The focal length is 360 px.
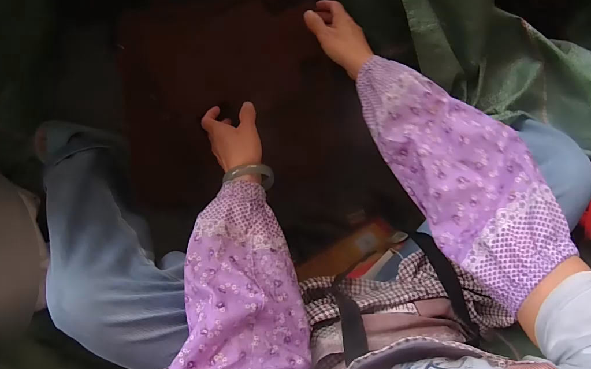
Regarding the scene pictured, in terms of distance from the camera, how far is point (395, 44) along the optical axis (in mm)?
558

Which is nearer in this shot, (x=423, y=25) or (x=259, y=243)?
(x=259, y=243)

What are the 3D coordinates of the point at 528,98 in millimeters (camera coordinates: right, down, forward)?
(382, -148, 487)

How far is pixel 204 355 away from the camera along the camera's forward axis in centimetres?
27.7

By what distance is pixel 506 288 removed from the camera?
22.7 centimetres

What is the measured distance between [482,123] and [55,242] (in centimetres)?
46.8

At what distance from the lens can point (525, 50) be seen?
52.5 centimetres

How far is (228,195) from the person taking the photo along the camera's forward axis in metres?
0.353

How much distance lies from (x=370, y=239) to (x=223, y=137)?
401 mm

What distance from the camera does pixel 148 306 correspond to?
33.3cm

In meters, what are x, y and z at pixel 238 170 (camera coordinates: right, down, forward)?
(-0.063, -0.016, 0.386)

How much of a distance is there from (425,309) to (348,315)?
0.312 feet

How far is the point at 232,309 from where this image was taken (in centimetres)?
29.1

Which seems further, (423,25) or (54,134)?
(54,134)

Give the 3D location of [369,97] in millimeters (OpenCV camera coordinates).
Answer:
(77, -92, 363)

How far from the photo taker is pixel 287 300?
0.330 meters

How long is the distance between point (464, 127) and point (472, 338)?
10.64 inches

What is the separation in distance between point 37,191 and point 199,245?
593mm

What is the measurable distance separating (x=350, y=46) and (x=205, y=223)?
0.838 ft

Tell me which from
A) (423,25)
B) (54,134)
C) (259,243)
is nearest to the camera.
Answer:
(259,243)

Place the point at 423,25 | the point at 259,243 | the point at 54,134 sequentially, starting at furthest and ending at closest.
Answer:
the point at 54,134, the point at 423,25, the point at 259,243

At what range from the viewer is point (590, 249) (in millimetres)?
743
